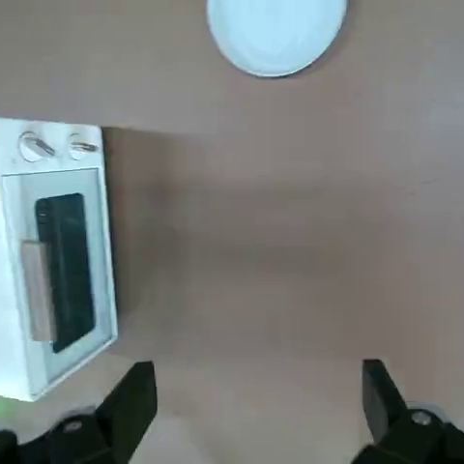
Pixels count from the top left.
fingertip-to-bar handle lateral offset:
29.4 cm to the left
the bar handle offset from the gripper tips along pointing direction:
30.3 cm
